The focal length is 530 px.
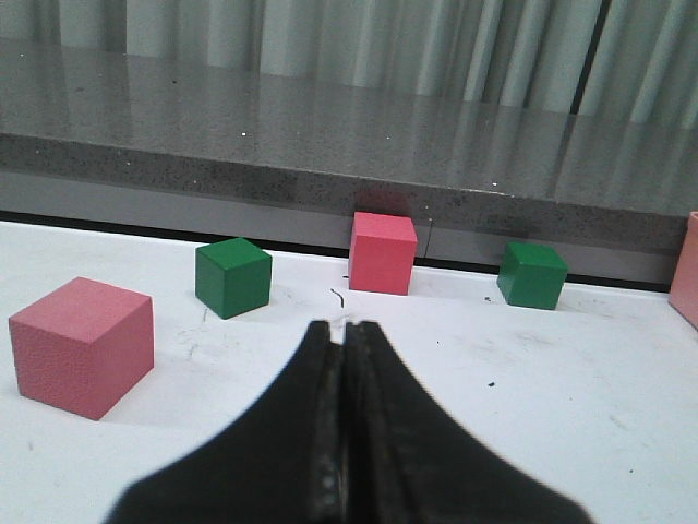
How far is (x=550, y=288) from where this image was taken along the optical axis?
53.2 cm

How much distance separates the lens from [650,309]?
567mm

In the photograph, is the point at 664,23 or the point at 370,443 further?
the point at 664,23

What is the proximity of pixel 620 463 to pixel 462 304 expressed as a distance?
0.659 ft

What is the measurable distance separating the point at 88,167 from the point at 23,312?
0.852ft

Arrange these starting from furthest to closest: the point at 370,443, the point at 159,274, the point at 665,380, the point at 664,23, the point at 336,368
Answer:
the point at 664,23
the point at 159,274
the point at 665,380
the point at 336,368
the point at 370,443

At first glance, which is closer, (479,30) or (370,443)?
(370,443)

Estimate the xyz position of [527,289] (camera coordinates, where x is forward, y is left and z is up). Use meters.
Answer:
(0.533, -0.176, -0.052)

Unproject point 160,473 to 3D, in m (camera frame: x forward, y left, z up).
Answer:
(0.061, 0.021, -0.026)

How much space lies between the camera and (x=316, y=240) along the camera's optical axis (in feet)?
1.94

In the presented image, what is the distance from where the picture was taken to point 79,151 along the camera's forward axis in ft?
1.79

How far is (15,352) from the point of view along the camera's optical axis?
0.33m

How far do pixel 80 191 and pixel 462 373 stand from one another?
42.9 cm

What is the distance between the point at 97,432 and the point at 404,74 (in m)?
0.99

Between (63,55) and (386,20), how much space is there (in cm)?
62.6

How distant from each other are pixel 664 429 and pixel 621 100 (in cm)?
95.4

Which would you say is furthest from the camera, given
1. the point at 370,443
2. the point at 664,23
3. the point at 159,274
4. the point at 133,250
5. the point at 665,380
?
the point at 664,23

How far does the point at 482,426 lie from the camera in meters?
0.38

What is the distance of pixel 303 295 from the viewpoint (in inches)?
20.03

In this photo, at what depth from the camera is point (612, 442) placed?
1.256 feet

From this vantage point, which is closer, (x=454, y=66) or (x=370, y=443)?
(x=370, y=443)

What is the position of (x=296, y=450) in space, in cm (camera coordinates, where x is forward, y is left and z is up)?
(6.7, 0.7, -2.6)

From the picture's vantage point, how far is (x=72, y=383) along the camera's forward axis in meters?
0.33
